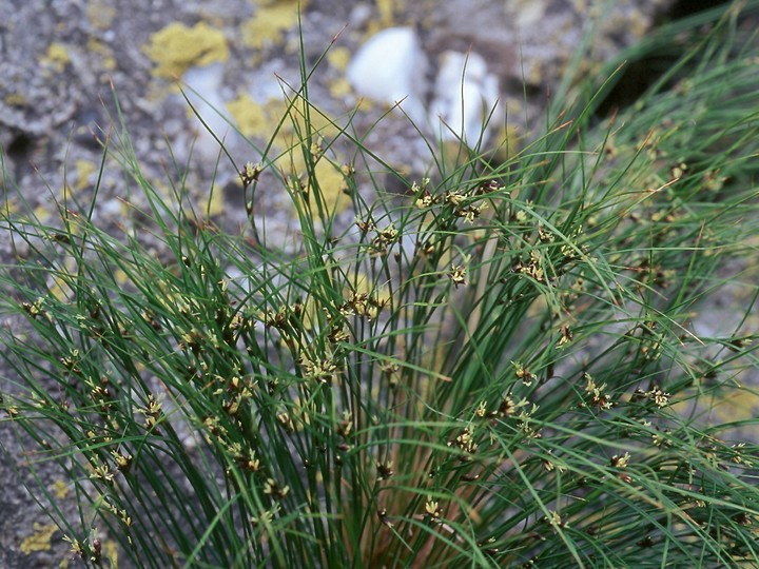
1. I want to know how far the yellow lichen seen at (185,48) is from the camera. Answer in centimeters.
47.7 cm.
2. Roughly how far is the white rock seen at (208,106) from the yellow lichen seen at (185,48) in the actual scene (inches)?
1.1 in.
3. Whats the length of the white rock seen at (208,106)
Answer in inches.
1.4 in.
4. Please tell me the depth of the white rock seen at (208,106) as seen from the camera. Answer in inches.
18.4 in.
